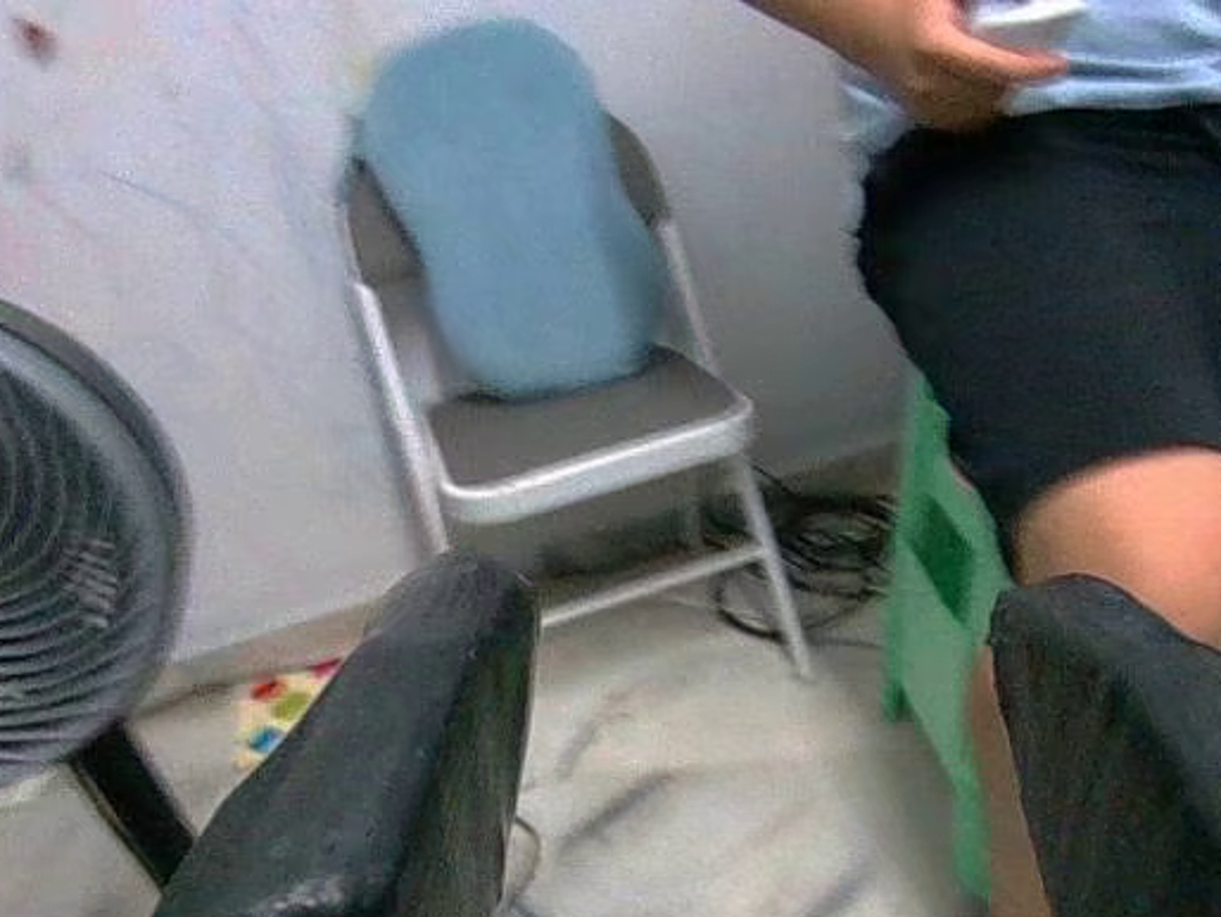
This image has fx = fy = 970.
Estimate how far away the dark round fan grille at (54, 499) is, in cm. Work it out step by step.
Real size ≈ 21.1 cm
Edges: (54, 331), (54, 761)
Apparent size = 761 - 331 = 430 px
Depth = focal length · real size / apparent size = 970 · 21.1 / 430 = 47.6 cm
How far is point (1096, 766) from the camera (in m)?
0.079
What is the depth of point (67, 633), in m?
0.472
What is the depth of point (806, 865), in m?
1.024
